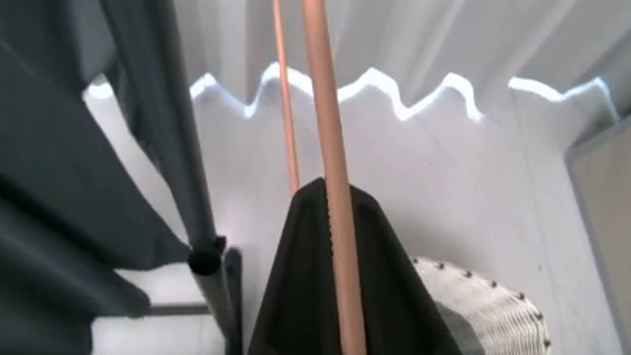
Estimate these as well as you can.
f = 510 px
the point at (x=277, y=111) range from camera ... 1273 mm
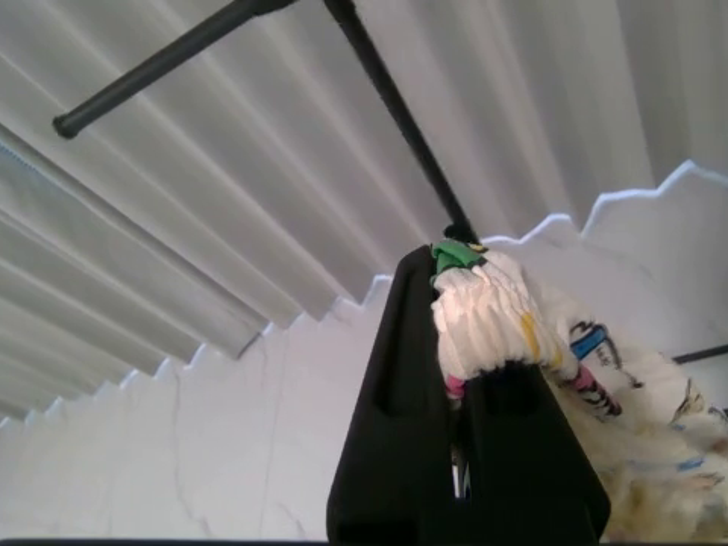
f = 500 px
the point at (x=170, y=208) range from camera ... 1463 mm
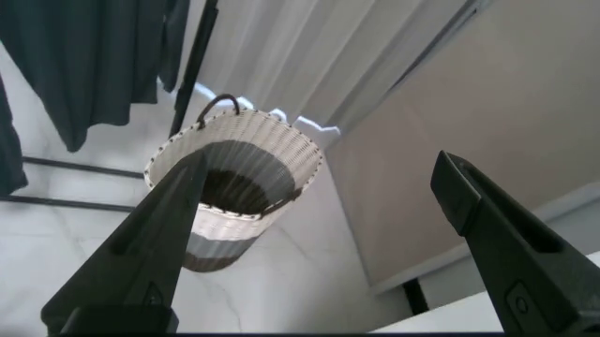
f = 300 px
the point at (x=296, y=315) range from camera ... 1110 mm
